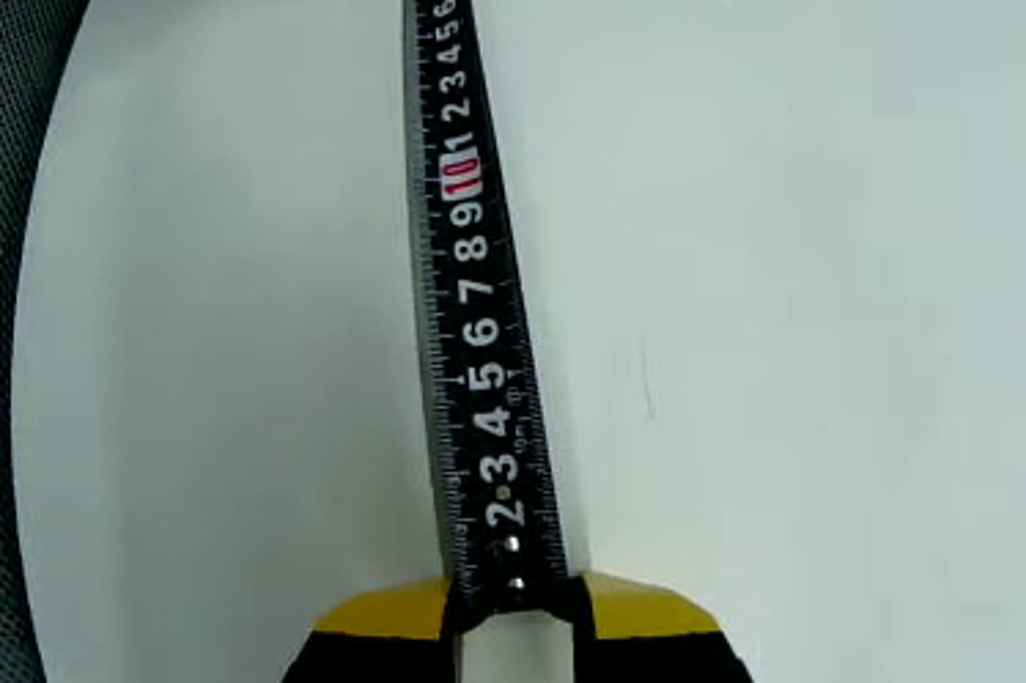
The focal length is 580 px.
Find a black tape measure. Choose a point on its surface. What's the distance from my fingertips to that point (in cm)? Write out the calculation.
Where the fingertips would meet: pixel (517, 572), depth: about 12.5 cm
Black tape measure: pixel (481, 379), depth: about 12.9 cm
Forward = object depth - fingertip depth = 12.9 - 12.5 = 0.4 cm
Right of the fingertips: about -0.8 cm
Down from the fingertips: about -4.5 cm
Distance = sqrt(forward^2 + right^2 + down^2) = sqrt(0.4^2 + (-0.8)^2 + (-4.5)^2) = 4.6 cm
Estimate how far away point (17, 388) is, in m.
0.142
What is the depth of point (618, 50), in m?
0.160
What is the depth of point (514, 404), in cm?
12.6
